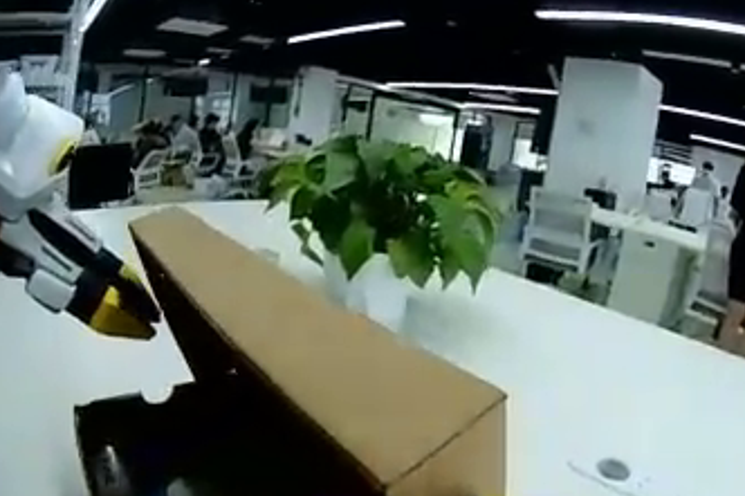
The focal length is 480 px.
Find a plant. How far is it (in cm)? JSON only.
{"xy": [362, 194], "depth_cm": 64.9}
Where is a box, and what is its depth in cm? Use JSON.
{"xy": [418, 434], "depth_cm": 10.7}
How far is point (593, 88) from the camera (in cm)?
511.4
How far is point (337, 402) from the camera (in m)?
0.12
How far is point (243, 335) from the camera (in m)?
0.14
